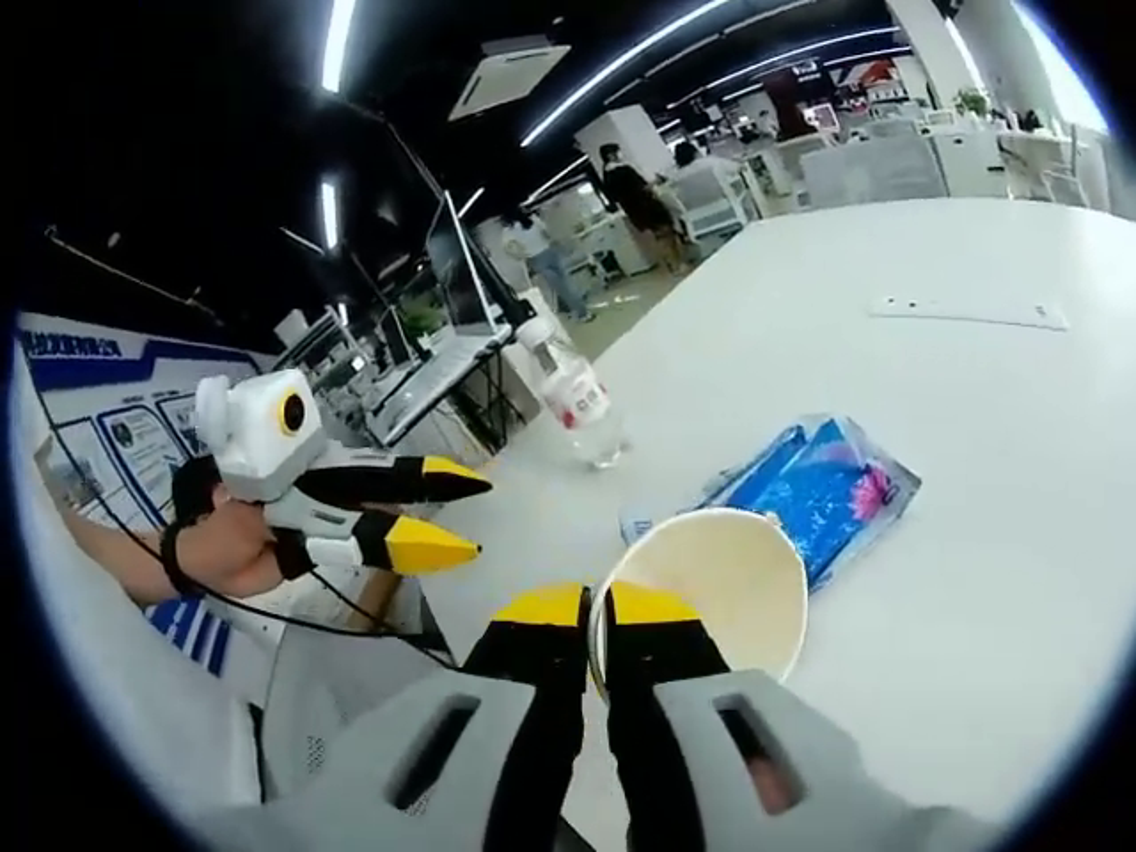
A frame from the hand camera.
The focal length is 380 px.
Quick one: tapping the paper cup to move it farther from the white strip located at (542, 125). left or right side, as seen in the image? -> Left.
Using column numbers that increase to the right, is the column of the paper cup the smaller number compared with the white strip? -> No.
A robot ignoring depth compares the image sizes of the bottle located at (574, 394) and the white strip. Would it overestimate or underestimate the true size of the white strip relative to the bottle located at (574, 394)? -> Underestimate.
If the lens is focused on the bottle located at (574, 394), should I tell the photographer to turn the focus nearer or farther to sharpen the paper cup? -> Nearer.
